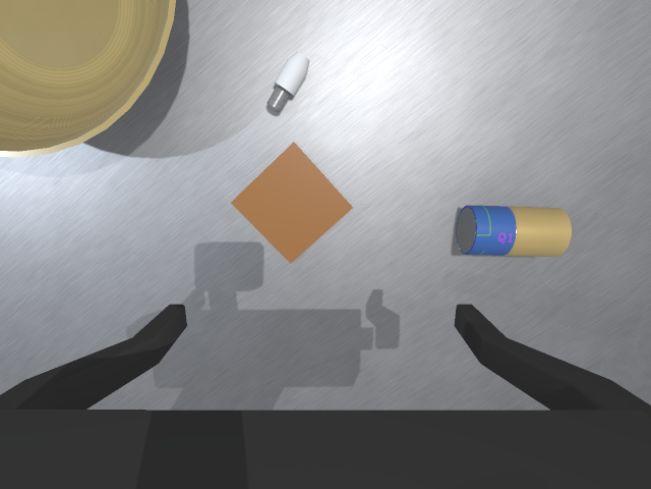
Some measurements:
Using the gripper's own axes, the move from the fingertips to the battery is 0.12 metres to the right, 0.01 metres up and 0.09 metres forward.
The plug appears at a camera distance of 0.22 metres.
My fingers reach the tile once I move 0.02 metres to the left, 0.03 metres up and 0.11 metres forward.
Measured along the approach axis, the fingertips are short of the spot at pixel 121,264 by 0.11 metres.
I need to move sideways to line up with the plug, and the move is 0.02 metres to the left.
